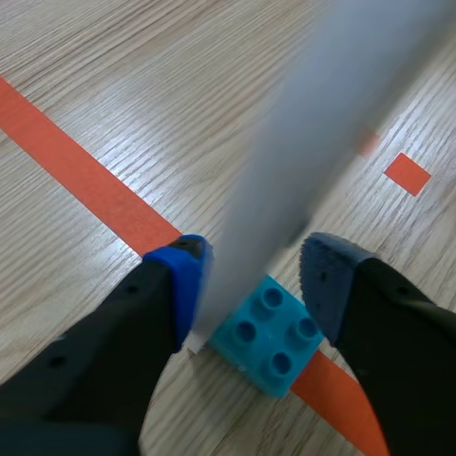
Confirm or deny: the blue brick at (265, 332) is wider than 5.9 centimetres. No
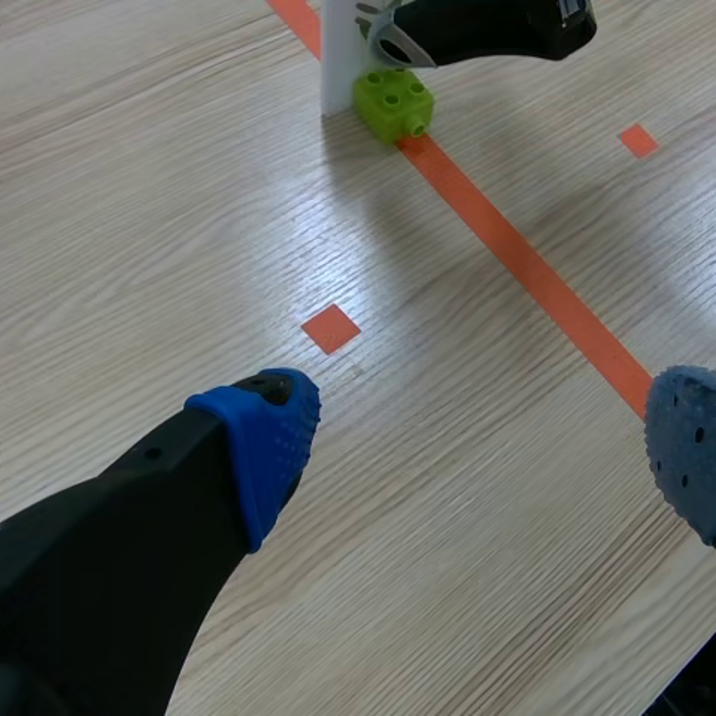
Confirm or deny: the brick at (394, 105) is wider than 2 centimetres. Yes
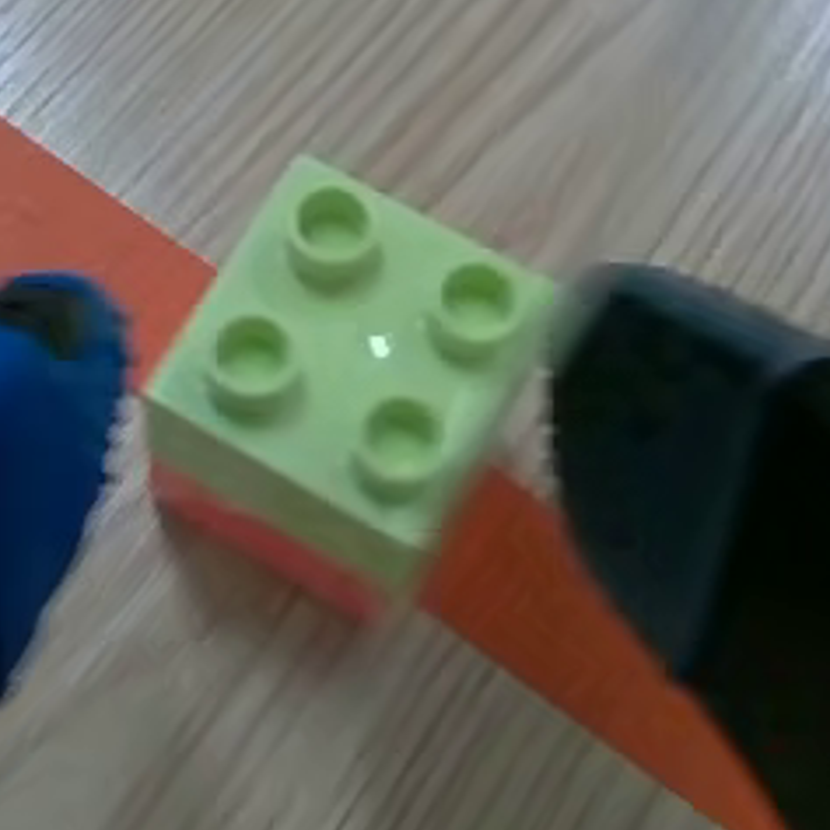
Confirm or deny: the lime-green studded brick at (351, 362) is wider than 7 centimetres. No
